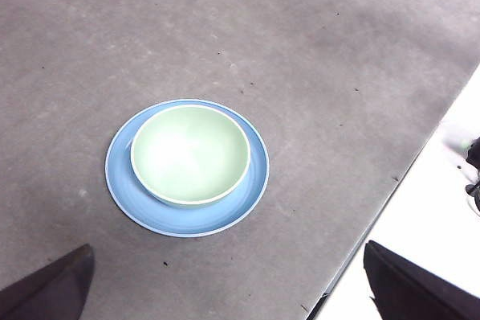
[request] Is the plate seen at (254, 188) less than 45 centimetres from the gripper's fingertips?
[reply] Yep
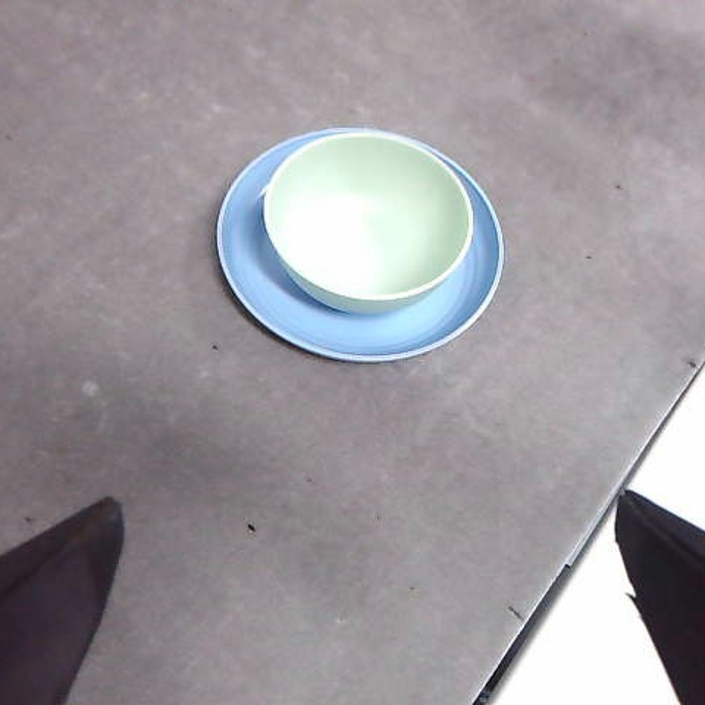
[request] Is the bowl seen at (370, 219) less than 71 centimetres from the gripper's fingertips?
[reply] Yep
